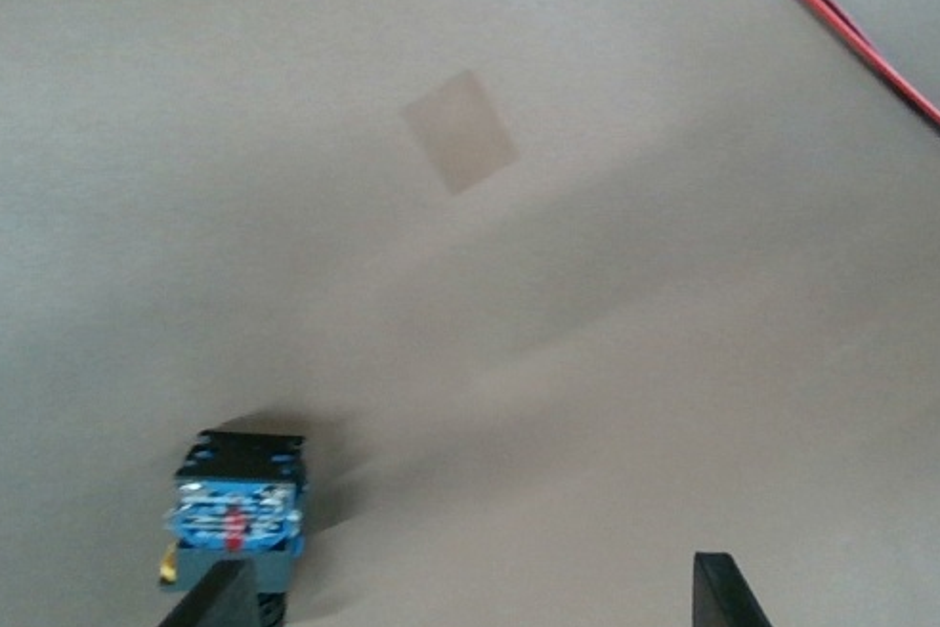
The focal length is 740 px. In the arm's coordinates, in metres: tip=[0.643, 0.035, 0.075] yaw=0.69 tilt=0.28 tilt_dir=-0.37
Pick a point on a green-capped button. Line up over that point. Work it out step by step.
Green-capped button: at (237, 522)
Where the gripper would land: (458, 401)
Error right in the image ≈ -0.066 m
Error up in the image ≈ -0.019 m
Image right, in the arm's axes = (cos(yaw), sin(yaw)) = (cos(0.69), sin(0.69)) = (0.771, 0.637)
Image up, in the arm's axes = (-sin(yaw), cos(yaw)) = (-0.637, 0.771)
Move = error right · image right + error up · image up = -0.066 · (0.771, 0.637) + (-0.019) · (-0.637, 0.771) = (-0.039, -0.057) m
Goal = tip + move = (0.643, 0.035) + (-0.039, -0.057) = (0.604, -0.022) m
Length of the move = √((-0.039)² + (-0.057)²) = 0.069 m
Lined up before moving (within 0.02 m)? 0.069 ≥ 0.02, so no
